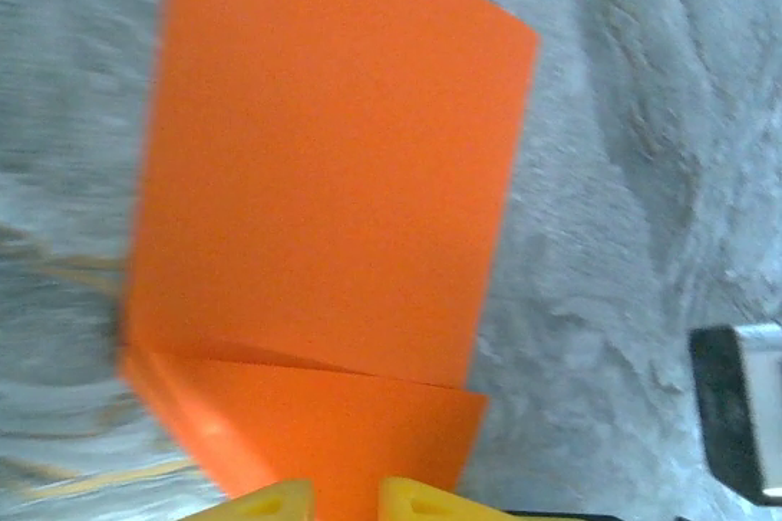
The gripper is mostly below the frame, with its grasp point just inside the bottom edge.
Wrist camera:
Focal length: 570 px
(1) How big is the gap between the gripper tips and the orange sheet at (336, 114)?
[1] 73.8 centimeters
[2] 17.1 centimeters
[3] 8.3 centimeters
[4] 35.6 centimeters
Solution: [3]
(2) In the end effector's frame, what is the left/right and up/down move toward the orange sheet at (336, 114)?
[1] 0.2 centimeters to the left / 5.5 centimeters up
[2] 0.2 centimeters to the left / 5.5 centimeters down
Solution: [1]
